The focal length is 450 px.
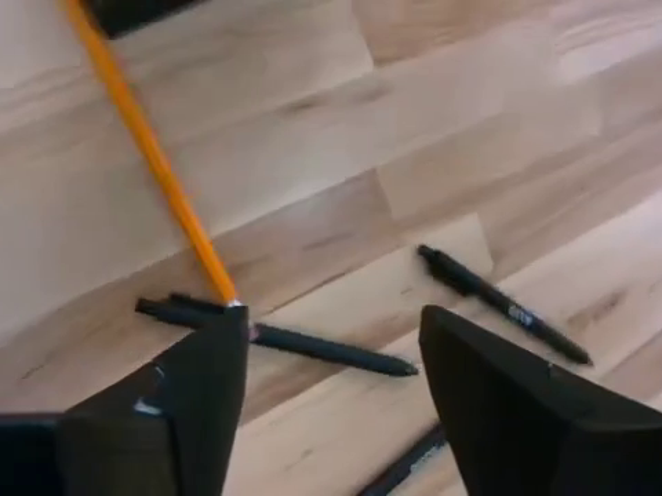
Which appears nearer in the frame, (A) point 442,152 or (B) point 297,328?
(B) point 297,328

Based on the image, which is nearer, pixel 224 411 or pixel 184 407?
pixel 184 407

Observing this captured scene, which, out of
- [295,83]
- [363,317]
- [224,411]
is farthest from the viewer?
[363,317]

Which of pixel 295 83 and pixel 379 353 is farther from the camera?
pixel 379 353

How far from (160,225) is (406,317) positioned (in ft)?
0.434

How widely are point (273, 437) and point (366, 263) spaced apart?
0.318 feet

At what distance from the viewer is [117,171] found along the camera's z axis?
182mm

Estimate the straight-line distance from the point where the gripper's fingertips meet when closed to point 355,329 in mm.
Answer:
121

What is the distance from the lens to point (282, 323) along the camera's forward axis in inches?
8.39

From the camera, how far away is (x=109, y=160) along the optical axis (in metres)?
0.180

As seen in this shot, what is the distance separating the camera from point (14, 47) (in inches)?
6.50

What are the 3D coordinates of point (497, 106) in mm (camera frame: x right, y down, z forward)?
(91, -78, 252)

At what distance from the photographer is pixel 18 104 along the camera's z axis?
16.7cm

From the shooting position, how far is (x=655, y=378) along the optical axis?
31.7 cm

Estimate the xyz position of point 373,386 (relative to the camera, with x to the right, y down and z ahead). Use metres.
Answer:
(0.022, 0.072, 0.234)

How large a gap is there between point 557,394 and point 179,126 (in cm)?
17.5

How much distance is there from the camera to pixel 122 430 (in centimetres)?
4.4

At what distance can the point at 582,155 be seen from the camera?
10.96 inches

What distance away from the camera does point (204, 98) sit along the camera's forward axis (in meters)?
0.194

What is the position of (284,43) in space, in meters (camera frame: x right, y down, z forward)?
(-0.022, -0.095, 0.206)

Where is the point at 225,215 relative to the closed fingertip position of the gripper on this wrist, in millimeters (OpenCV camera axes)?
(-51, -35, 90)

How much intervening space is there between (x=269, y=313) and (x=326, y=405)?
5.7cm

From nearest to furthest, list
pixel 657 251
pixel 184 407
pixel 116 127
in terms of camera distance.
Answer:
1. pixel 184 407
2. pixel 116 127
3. pixel 657 251

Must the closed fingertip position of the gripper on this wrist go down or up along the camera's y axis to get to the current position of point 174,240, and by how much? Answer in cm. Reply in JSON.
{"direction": "up", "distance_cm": 2.3}

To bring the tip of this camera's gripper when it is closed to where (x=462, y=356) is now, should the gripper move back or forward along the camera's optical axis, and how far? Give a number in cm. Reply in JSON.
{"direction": "back", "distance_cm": 2.5}

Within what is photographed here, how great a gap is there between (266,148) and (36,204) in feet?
0.325

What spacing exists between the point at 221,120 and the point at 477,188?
0.467ft
